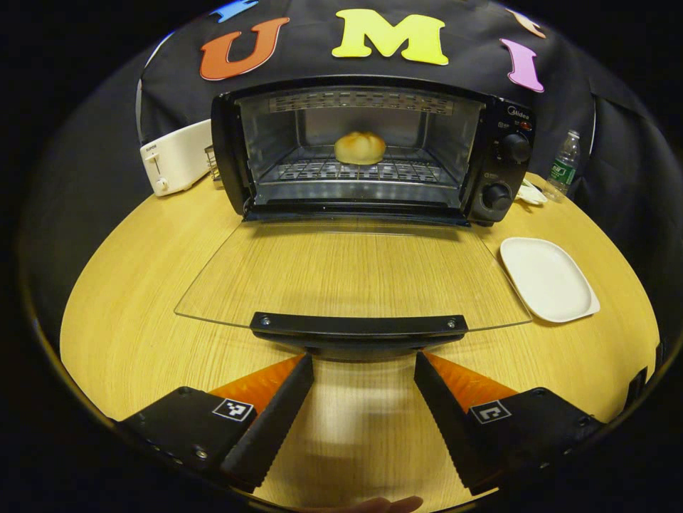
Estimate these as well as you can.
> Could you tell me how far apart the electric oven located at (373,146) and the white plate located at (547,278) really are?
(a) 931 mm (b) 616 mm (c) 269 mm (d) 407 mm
(c) 269 mm
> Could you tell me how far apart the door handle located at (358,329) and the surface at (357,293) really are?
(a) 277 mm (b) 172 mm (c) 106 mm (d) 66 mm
(d) 66 mm
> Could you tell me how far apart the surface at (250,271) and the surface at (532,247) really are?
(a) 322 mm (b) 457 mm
(a) 322 mm
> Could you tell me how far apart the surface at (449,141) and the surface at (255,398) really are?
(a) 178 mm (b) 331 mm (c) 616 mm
(b) 331 mm
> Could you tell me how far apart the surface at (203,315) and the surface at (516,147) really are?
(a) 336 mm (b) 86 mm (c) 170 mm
(a) 336 mm
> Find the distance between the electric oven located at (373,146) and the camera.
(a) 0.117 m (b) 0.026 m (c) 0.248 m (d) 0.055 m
(c) 0.248 m
